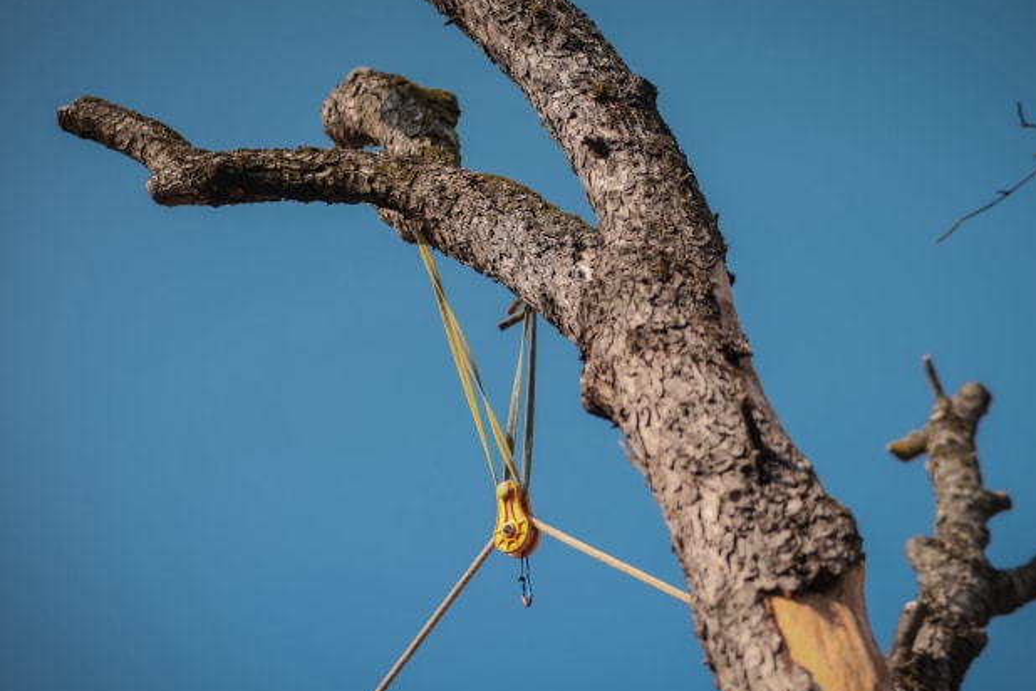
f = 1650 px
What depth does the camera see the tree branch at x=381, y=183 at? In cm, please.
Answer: Roughly 293 centimeters from the viewpoint.
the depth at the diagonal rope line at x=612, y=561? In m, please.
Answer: Somewhere near 3.05 meters.
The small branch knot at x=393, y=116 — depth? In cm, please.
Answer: About 337 centimeters from the camera.
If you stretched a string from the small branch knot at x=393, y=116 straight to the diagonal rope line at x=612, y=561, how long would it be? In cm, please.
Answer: It comes to 103 centimeters.
